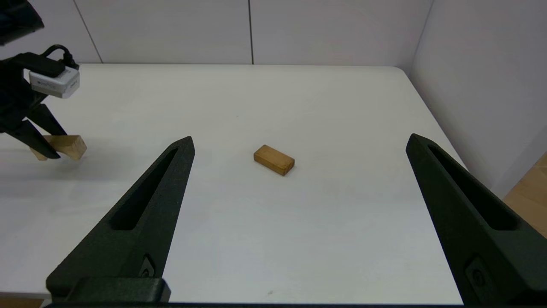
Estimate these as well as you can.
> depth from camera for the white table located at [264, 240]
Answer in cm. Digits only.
31.5
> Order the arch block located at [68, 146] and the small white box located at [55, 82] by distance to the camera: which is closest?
small white box
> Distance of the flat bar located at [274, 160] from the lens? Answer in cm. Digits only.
39.7
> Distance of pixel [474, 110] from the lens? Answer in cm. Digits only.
42.0
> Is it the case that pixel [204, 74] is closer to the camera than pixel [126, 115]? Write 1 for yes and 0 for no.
0
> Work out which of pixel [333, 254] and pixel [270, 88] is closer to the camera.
pixel [333, 254]
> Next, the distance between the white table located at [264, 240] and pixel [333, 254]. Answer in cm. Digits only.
7.8
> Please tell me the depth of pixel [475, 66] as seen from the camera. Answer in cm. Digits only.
42.2
